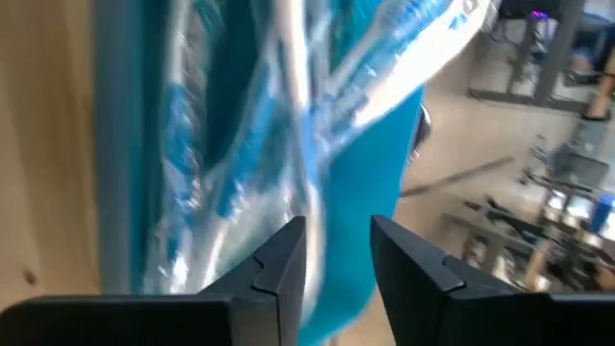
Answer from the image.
pixel [500, 132] → pixel [290, 267] length (m): 3.29
range to pixel [290, 267] (m): 0.07
pixel [502, 46] depth (m): 2.35
pixel [502, 46] to pixel [479, 99] straight line (m): 0.41
depth at pixel [521, 177] (m): 3.41
depth reading for pixel [100, 184] (m): 0.12
camera range to pixel [479, 99] (m): 2.44
pixel [521, 177] / pixel [485, 225] distance (m): 0.93
